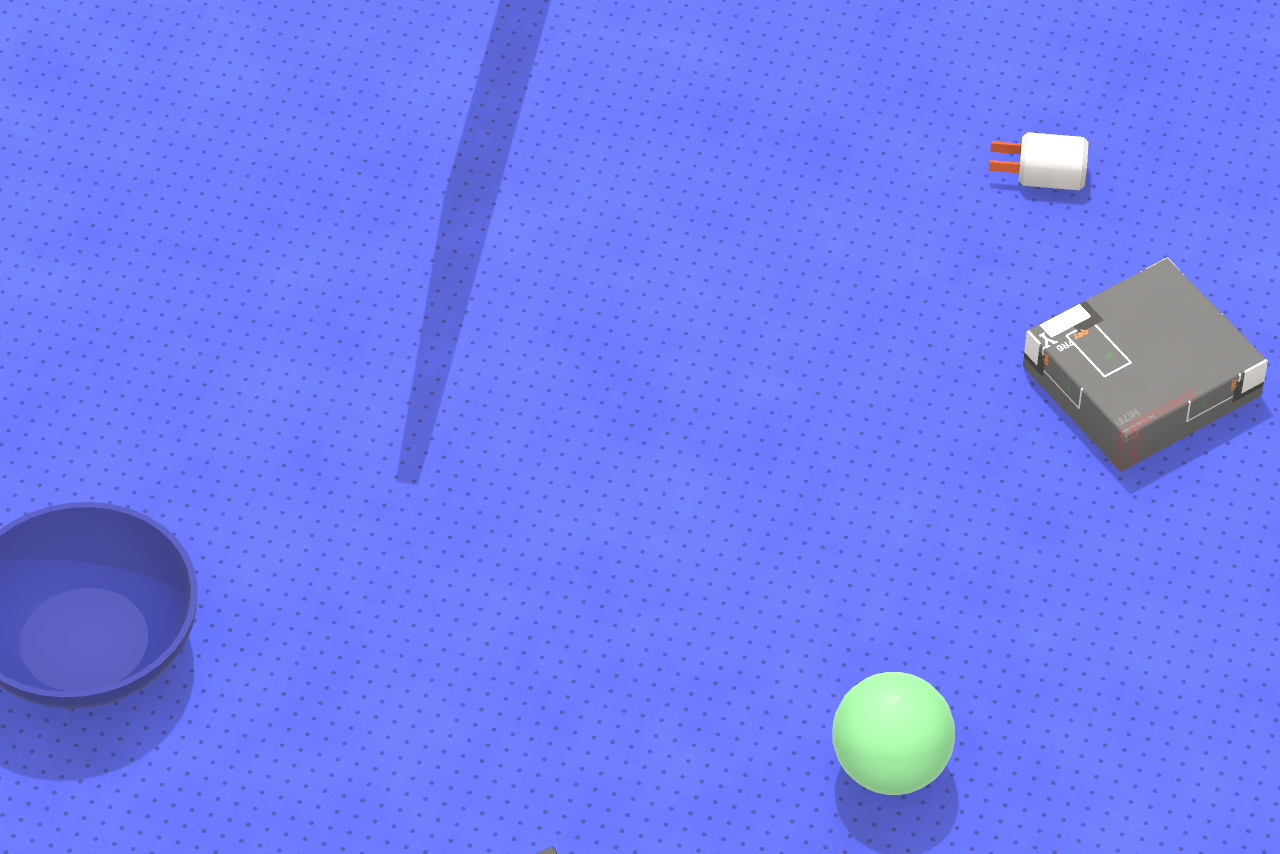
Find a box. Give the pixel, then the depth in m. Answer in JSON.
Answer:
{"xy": [1144, 364], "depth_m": 1.957}

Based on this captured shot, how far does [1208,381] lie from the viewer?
1951mm

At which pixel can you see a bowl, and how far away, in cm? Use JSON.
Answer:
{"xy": [90, 604], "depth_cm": 189.9}

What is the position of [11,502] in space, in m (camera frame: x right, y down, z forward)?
(-0.292, 0.035, 1.941)

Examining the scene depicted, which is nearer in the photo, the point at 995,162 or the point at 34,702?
the point at 34,702

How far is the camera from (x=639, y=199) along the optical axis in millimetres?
2058

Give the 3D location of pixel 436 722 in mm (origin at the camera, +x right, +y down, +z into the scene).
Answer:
(-91, 132, 1864)

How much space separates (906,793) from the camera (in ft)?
5.988

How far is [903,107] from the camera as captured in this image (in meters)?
2.097

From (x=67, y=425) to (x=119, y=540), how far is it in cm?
9.2

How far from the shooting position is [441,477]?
76.77 inches

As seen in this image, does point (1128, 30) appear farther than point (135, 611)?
Yes

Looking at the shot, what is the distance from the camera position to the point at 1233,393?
1.962 m

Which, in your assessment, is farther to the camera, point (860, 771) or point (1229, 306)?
point (1229, 306)

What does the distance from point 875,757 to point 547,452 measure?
25.0 centimetres

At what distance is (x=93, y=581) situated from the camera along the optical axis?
1905 millimetres

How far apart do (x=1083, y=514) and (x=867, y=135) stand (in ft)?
0.837

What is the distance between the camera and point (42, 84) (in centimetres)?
210.6

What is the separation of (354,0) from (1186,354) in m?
0.480
